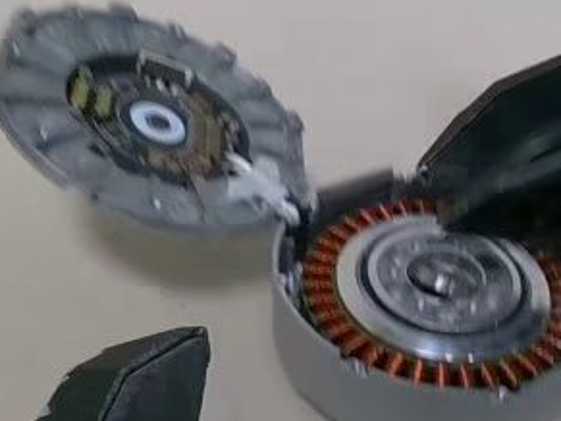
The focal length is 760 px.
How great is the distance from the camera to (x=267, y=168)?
0.214 meters

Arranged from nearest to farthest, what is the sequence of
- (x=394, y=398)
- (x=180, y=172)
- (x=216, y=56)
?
(x=394, y=398) < (x=180, y=172) < (x=216, y=56)

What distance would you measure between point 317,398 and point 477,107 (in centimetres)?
8.4

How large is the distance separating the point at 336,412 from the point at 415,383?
0.025 meters

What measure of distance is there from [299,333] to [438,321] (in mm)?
35

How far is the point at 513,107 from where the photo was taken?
186 millimetres

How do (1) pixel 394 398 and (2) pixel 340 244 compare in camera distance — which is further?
(2) pixel 340 244

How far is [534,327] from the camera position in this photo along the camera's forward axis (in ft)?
0.598

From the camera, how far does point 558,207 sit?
16.8 cm

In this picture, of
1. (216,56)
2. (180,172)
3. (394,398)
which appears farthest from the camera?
(216,56)

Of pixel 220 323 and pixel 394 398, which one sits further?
pixel 220 323

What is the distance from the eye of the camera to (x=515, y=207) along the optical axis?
0.170m

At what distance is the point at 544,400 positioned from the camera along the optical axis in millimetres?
169

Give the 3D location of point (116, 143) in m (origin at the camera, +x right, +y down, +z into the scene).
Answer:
(-0.041, -0.016, 0.201)

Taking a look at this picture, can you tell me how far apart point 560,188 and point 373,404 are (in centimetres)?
6.4

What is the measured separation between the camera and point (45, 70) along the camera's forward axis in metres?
0.202

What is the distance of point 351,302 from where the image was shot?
0.610 feet

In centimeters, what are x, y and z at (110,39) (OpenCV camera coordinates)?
(-4.8, -4.8, 22.8)

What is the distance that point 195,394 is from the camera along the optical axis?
9.7 cm

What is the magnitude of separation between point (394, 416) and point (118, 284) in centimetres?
9.2

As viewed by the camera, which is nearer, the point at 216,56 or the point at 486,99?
the point at 486,99

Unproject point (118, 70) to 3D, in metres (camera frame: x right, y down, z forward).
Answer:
(-0.045, -0.039, 0.223)

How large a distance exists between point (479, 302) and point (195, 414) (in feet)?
0.360
